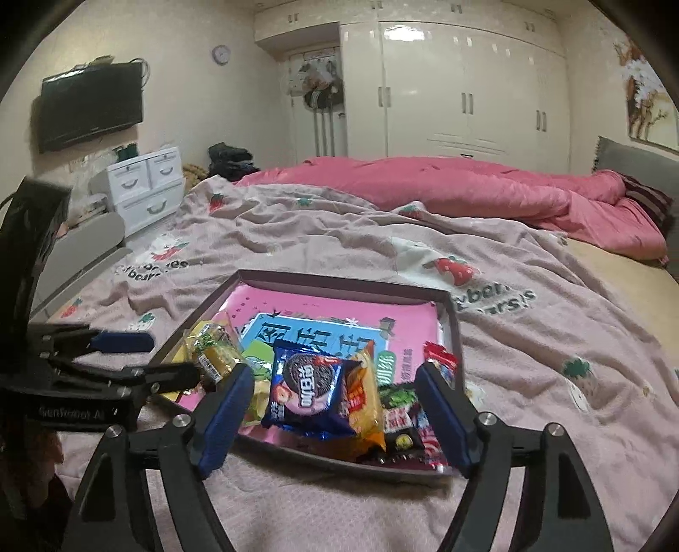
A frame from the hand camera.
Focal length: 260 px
How far does the camera sit from point (x=363, y=509)? Use meters. Roughly is fine. Just the number.
Answer:
0.14
What's the camera depth reading for the tray at (x=452, y=323)? Use meters. Roughly is fine. Just the number.
Answer:
0.27
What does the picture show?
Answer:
Black gripper jaws are in front of a shallow box of packaged snacks on a strawberry-patterned blanket in a bedroom.
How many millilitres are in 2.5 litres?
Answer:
There are 2,500 millilitres in 2.5 litres.
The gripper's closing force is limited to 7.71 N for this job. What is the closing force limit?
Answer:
7.71 N
Tell me how far it is between the tray at (x=452, y=323) and point (x=294, y=116). Use meters. Roughly is fine. Just the number.
Answer:
3.54
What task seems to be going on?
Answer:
The grippers seem to be picking up or sorting snack packets in a box.
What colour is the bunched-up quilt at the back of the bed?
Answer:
It is pink.
